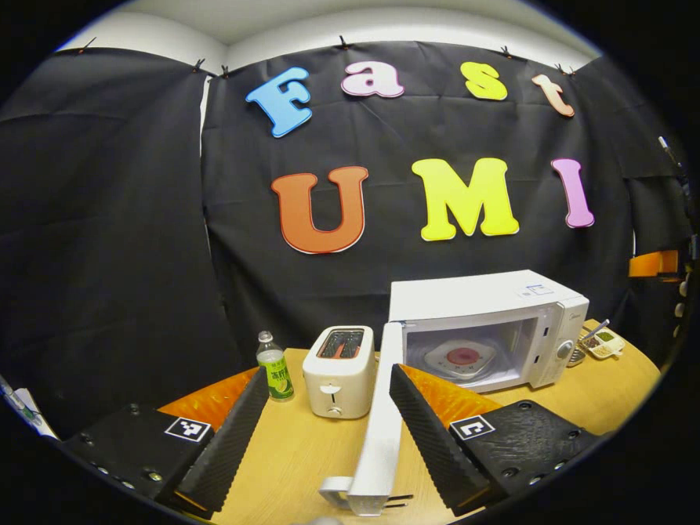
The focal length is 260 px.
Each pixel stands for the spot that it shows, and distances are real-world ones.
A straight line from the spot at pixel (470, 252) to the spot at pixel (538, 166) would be 0.474 m long.
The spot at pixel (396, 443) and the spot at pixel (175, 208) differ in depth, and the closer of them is the spot at pixel (396, 443).
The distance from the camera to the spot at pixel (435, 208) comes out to 0.721 m.
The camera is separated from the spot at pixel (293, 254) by 0.758 m.
